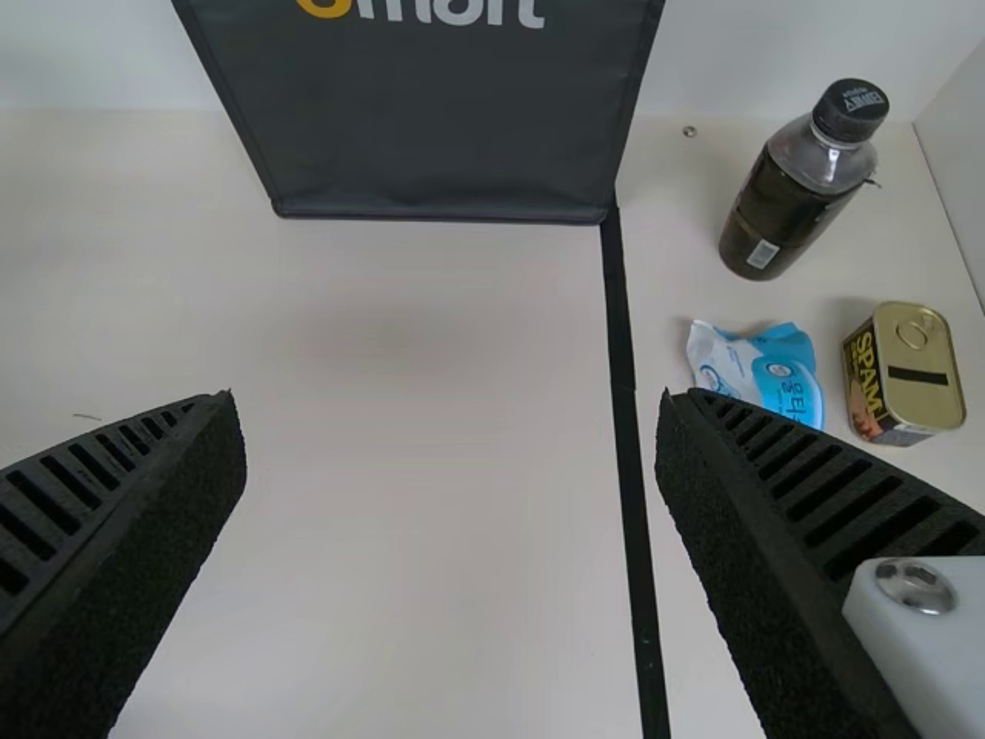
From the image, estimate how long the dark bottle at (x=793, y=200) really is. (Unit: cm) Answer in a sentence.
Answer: The longest visible dimension of the dark bottle at (x=793, y=200) is 16.7 centimetres.
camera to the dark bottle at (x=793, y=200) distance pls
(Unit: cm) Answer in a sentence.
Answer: From the viewpoint of this photo, the dark bottle at (x=793, y=200) is 42.2 centimetres away.
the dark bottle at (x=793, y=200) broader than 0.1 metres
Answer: No
